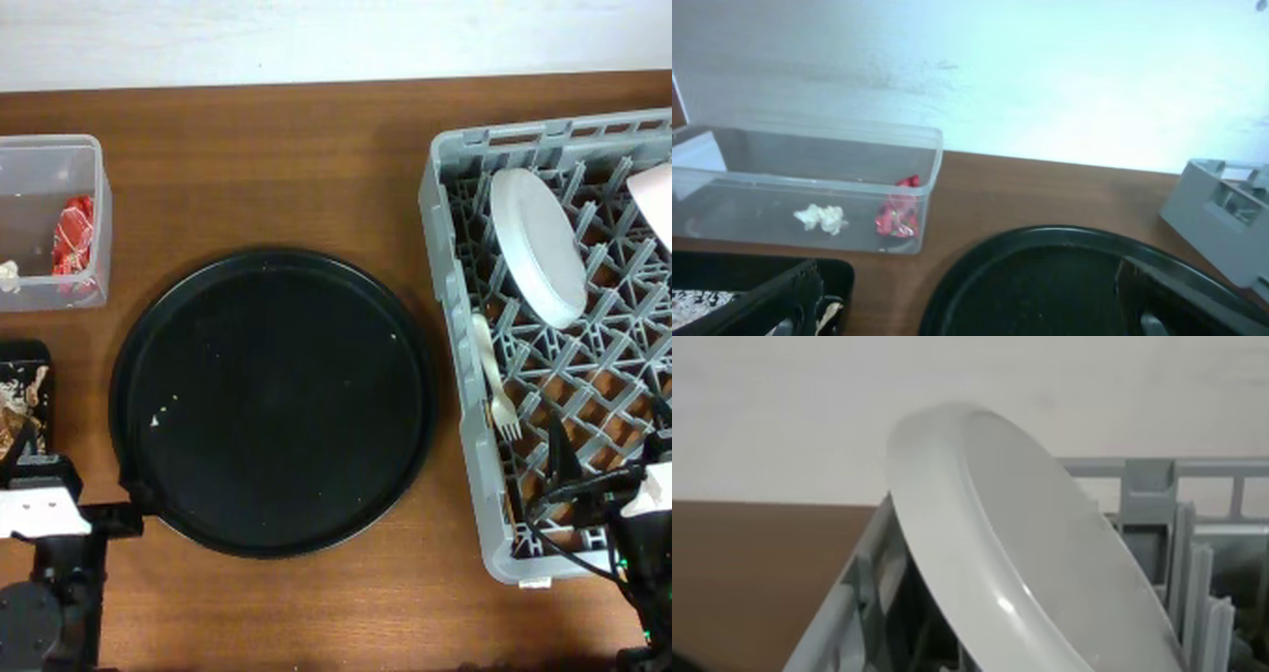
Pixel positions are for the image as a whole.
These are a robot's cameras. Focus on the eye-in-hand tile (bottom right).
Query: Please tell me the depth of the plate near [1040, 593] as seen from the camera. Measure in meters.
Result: approx. 0.246 m
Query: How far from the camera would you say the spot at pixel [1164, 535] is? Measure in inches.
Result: approx. 17.9 in
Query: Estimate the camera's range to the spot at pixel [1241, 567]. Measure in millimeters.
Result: approx. 442 mm
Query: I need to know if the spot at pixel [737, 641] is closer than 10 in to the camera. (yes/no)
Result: no
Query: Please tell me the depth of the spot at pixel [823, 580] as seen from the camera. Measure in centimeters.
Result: approx. 53.8 cm
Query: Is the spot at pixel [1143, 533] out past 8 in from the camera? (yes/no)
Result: yes
